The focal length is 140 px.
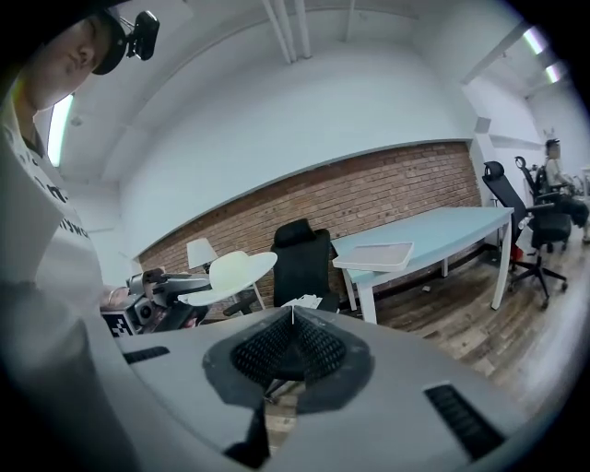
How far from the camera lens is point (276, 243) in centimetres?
114.0

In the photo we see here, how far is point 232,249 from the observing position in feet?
4.803

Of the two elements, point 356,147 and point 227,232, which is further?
point 227,232

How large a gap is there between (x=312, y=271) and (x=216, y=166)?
1351 millimetres

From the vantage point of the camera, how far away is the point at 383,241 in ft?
2.434

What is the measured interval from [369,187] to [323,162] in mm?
491

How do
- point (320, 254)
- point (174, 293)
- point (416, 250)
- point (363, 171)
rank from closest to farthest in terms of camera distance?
point (174, 293) < point (416, 250) < point (320, 254) < point (363, 171)

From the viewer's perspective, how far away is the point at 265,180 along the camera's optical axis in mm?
1167

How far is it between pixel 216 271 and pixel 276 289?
0.922m

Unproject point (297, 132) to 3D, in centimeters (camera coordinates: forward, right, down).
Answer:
(106.0, 2.1, -93.5)

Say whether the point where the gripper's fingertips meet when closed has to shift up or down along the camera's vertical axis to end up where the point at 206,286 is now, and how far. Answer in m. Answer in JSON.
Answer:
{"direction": "down", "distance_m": 0.024}

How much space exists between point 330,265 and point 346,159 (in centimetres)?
102.1

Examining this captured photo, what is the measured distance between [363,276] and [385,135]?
4.252 feet

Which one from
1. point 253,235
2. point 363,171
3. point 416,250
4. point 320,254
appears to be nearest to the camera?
point 416,250

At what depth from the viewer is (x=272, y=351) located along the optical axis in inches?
3.03

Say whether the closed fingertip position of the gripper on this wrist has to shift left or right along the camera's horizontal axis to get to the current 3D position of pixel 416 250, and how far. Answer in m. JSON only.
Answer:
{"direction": "right", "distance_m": 0.514}

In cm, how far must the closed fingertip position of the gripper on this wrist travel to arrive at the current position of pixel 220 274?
13.5

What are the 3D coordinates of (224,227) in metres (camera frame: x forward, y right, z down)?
(1.442, -0.780, -0.116)

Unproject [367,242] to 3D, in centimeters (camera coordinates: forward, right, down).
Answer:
(82.8, 46.1, 3.3)

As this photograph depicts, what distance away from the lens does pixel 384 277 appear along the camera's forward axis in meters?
0.452

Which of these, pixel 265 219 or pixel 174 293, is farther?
pixel 265 219

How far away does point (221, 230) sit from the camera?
145.4 centimetres

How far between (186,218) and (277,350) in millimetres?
1796

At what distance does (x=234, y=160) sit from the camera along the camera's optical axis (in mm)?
1174

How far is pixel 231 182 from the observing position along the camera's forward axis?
1.211 metres

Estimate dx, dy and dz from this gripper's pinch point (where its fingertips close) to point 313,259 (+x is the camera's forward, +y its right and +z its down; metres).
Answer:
(0.868, 0.142, 0.102)

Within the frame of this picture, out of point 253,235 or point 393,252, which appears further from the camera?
point 253,235
